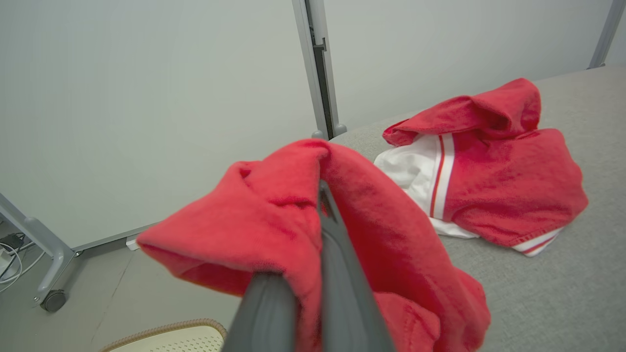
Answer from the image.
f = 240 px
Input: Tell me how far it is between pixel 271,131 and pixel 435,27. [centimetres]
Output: That's roughly 55.8 centimetres.
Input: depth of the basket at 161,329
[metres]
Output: The basket at 161,329 sits about 0.424 metres away.
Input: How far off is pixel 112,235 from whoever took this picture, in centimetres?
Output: Around 80.6 centimetres.
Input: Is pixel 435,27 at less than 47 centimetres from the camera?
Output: no
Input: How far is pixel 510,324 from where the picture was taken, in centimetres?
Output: I'd say 17.1 centimetres.
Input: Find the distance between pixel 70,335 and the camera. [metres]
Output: It's 0.615 metres away.
